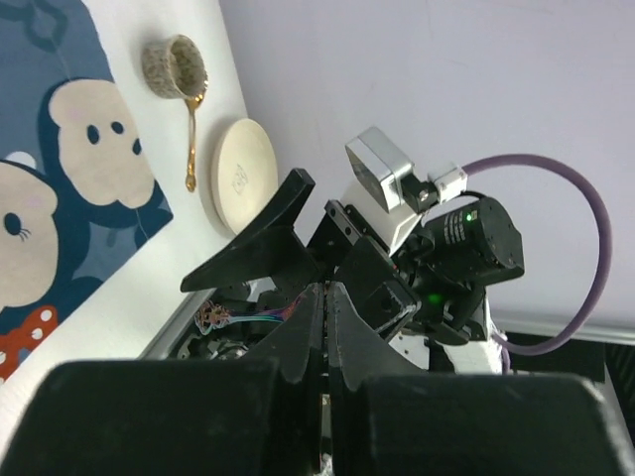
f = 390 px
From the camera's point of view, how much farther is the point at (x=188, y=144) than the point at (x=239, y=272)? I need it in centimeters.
22.8
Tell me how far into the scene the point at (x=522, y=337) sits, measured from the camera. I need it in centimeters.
85.8
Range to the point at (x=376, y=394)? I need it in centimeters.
3.3
